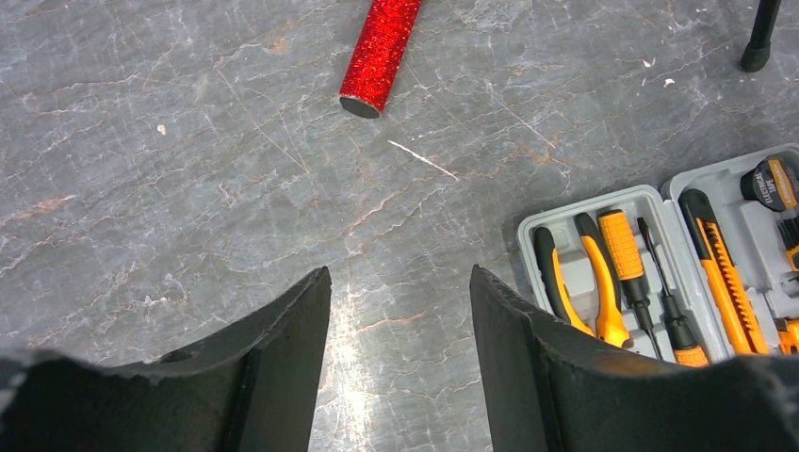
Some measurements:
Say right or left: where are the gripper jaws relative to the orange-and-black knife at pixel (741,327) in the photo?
left
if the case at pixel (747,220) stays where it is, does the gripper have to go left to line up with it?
Nope.
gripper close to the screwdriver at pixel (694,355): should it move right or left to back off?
left
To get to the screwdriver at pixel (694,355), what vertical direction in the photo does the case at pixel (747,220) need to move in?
down
